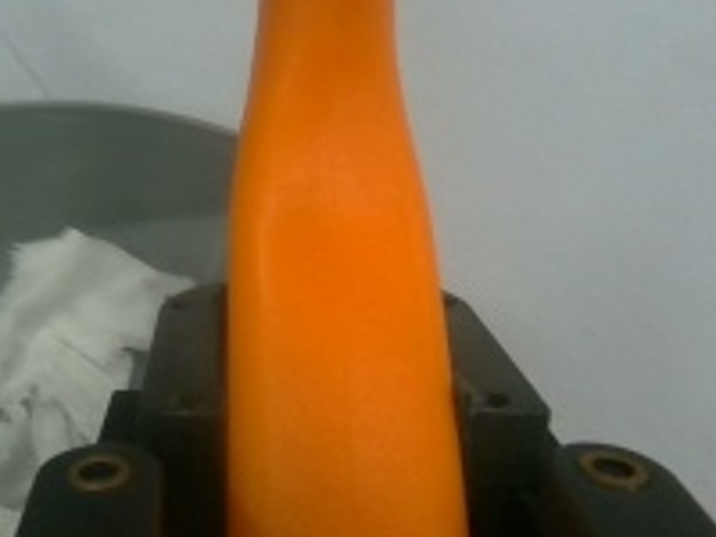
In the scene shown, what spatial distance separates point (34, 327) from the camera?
163 mm

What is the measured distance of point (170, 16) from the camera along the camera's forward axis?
22.1 cm

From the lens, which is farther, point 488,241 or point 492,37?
point 492,37

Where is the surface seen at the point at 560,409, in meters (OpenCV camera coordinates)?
(0.038, 0.028, 0.157)

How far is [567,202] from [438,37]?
0.06 m

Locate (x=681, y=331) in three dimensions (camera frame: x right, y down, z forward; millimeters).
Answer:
(63, 13, 165)

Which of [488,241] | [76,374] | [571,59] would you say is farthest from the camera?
[571,59]

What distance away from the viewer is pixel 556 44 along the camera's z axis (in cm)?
20.5

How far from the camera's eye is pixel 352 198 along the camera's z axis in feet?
0.29

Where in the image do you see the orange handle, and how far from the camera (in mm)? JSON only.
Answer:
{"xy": [341, 413], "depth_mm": 77}

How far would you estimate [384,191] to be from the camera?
9.0cm

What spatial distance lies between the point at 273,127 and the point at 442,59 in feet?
0.40

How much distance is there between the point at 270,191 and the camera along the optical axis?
88 millimetres

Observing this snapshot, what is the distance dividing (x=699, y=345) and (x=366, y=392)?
107 millimetres

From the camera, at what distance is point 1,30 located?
22.4 centimetres

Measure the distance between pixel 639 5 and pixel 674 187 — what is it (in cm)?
5.6

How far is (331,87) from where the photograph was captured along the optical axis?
0.307 ft

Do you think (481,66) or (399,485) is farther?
(481,66)
